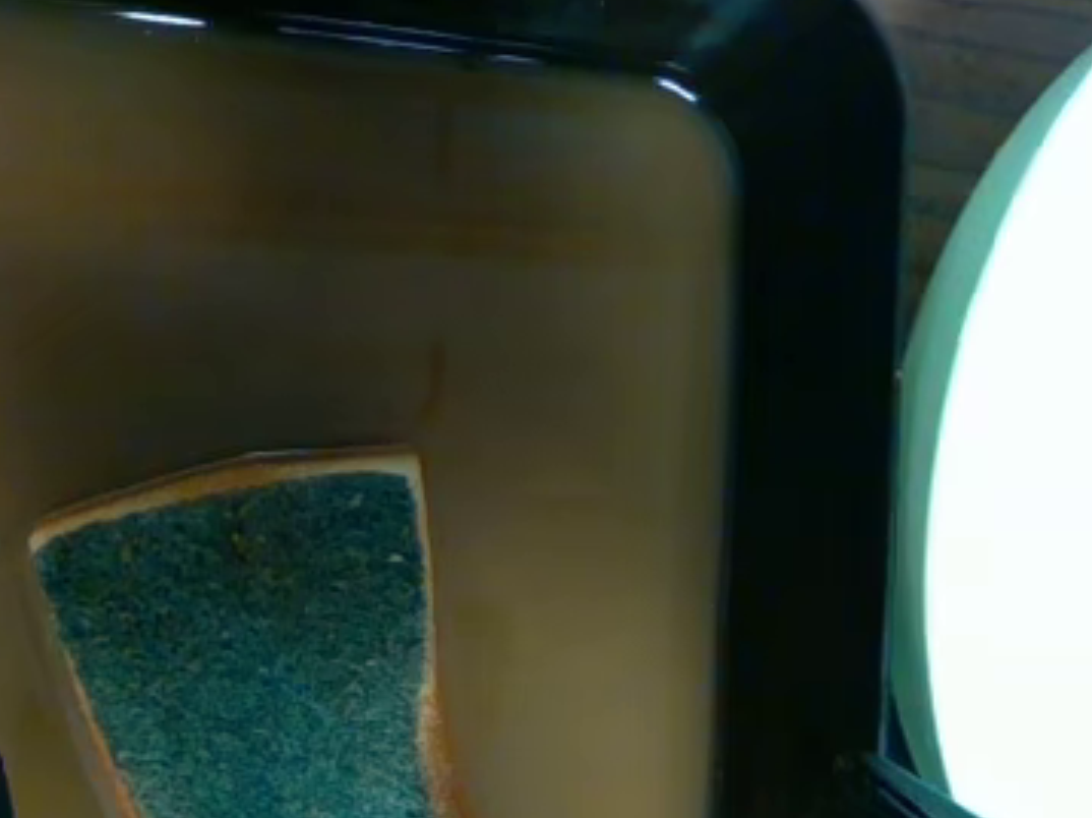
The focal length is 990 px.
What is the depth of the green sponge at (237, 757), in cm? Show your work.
True span: about 4.4 cm
Endpoints: (107, 784), (442, 717)
Span in pixels = sqrt((442 - 107)^2 + (784 - 717)^2) = 342 px
Distance = focal length * true span / span in pixels = 990 * 4.4 / 342 = 12.7 cm
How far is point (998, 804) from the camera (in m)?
0.151
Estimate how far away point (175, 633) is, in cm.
12.7
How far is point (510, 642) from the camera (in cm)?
15.9
